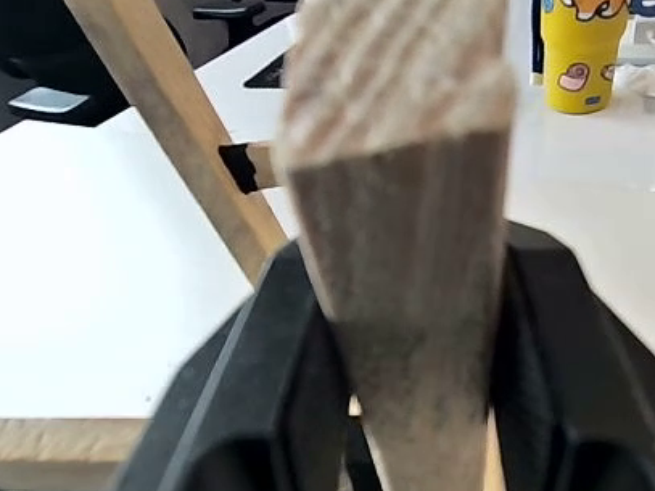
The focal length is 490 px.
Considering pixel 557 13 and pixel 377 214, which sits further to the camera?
pixel 557 13

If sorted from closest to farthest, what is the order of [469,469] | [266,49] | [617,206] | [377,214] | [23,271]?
[377,214]
[469,469]
[617,206]
[23,271]
[266,49]

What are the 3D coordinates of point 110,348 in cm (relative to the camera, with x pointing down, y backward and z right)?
(7.4, -39.5, -15.5)

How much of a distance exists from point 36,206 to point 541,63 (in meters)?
0.588

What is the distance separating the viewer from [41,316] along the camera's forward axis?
0.447 m

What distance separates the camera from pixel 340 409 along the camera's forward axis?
7.2 cm

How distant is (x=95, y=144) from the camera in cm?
70.8

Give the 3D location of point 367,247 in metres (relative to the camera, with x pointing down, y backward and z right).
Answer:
(0.000, -0.060, 0.005)

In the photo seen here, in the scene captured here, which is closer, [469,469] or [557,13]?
[469,469]

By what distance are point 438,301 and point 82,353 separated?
39.2cm

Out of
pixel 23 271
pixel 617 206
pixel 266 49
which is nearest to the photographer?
pixel 617 206

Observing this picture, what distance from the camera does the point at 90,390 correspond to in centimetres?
36.7

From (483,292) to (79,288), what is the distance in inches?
18.16

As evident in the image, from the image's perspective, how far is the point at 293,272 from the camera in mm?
70

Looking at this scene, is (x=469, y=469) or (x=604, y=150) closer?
(x=469, y=469)

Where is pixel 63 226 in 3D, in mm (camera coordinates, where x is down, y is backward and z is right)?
(-22, -556, -267)

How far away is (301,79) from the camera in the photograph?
2.43 inches

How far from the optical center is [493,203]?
57 mm

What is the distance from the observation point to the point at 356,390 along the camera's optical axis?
0.246ft

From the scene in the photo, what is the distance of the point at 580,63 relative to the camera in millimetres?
451

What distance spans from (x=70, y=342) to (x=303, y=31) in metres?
0.406

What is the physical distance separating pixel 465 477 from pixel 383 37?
7.6 centimetres

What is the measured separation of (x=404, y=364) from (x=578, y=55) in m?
0.490
